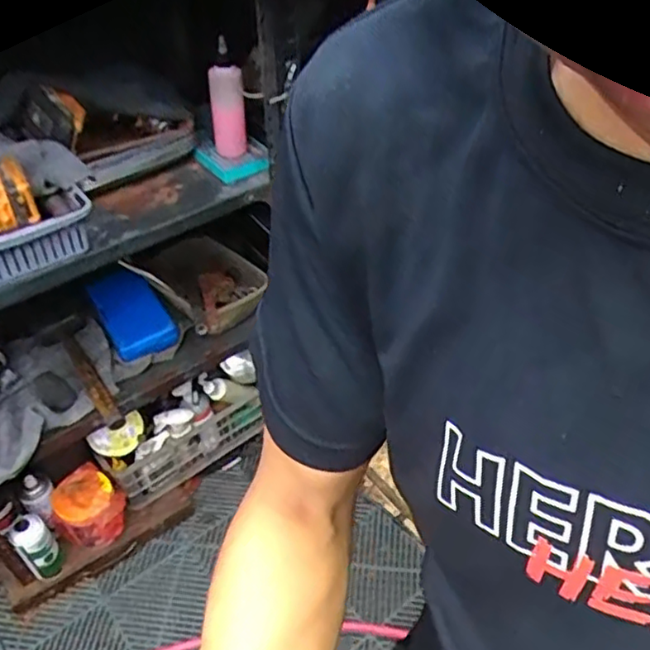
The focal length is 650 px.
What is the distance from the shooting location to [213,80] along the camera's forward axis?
1030 mm

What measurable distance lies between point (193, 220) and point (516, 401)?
85.7 centimetres

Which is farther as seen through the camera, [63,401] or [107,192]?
[63,401]

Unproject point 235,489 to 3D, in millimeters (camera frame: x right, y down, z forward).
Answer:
(-208, 380, 1512)

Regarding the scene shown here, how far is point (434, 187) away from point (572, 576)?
15.0 centimetres

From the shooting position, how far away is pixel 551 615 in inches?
10.23

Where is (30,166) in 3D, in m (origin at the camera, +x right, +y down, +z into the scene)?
(-0.420, -0.225, 0.930)

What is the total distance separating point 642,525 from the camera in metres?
0.207

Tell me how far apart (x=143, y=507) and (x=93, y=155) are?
766mm

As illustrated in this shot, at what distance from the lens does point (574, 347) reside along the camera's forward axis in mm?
202

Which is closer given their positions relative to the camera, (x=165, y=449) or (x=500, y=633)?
(x=500, y=633)

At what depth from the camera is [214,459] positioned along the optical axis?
1485mm

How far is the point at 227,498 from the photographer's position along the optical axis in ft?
4.884

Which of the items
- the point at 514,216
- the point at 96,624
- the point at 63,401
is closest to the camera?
the point at 514,216

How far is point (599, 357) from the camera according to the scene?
0.644ft

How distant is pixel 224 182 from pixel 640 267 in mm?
944

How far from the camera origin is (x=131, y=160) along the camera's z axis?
3.360 feet

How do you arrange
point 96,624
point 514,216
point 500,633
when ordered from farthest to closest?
point 96,624 > point 500,633 > point 514,216

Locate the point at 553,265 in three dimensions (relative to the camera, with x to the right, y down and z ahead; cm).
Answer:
(7.1, -1.9, 20.2)

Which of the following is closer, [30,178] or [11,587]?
[30,178]

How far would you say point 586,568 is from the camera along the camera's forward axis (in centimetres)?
23.1

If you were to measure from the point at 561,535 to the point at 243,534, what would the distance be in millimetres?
236

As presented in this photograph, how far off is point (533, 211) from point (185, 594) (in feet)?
4.382
